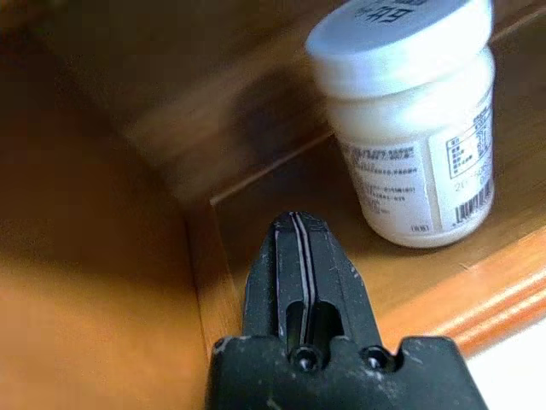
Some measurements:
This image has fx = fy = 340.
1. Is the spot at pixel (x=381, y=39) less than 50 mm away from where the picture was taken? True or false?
False.
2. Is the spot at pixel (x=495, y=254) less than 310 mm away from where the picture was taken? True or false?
True.
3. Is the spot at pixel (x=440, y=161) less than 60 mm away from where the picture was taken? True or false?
False.
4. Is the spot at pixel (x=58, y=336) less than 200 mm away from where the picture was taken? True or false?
True.
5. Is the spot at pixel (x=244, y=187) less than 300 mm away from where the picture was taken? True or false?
True.
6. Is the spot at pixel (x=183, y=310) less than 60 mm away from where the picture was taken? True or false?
False.
